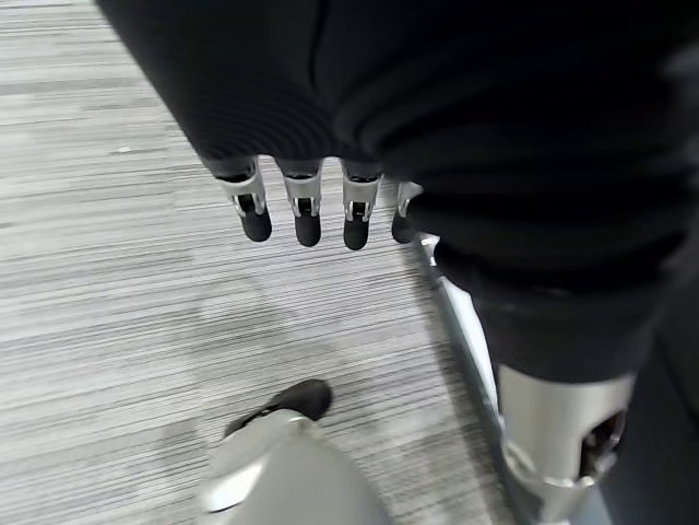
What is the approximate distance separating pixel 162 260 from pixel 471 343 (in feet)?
1.852

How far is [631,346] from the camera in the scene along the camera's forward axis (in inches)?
1.97

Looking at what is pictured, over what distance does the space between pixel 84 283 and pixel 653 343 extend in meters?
0.979

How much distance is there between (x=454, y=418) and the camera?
0.647 meters

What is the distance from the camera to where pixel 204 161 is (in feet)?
0.314

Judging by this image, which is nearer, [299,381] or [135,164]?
[299,381]

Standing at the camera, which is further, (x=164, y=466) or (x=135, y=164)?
(x=135, y=164)

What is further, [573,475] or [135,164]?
[135,164]

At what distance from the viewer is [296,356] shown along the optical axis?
625 millimetres

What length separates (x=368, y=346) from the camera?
25.88 inches

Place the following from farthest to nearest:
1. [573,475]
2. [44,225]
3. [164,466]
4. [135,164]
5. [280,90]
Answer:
[135,164] → [44,225] → [164,466] → [573,475] → [280,90]

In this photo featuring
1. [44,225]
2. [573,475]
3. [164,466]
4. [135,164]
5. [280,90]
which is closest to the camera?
[280,90]

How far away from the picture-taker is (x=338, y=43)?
45mm

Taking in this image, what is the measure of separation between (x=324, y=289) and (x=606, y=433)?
607 mm

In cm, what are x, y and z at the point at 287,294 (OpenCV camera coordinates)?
(-13.4, 2.3, 65.9)

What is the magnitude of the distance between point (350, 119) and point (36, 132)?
924mm

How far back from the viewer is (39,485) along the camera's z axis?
19.27 inches

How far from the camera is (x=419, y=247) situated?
2.464 feet

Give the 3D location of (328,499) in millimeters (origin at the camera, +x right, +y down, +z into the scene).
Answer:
(-14, 105, 166)

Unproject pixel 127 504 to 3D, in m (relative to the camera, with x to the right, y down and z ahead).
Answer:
(-0.341, 0.330, 0.505)

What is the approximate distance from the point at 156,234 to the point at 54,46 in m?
0.541

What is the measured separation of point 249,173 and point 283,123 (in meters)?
0.052

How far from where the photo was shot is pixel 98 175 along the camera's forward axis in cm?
66.6
